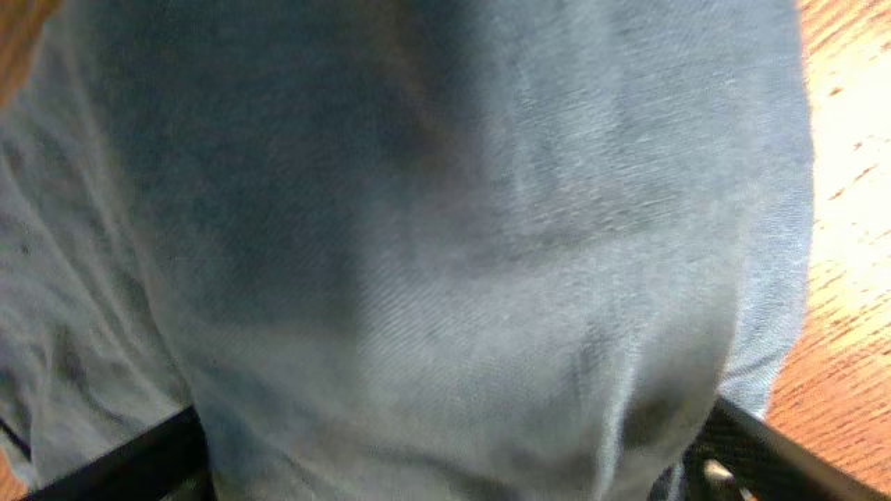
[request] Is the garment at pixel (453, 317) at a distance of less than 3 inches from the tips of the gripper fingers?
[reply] yes
